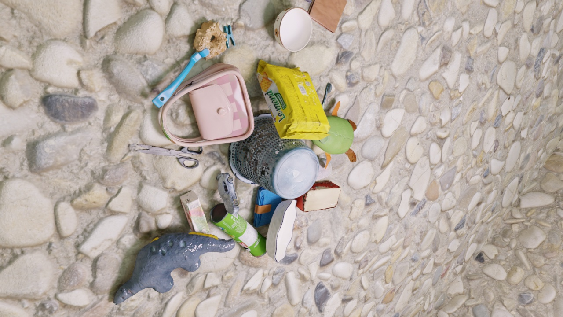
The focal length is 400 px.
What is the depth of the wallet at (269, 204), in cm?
129.3
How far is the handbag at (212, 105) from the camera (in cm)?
102.1
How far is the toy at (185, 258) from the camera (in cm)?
108.3
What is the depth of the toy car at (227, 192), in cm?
113.0
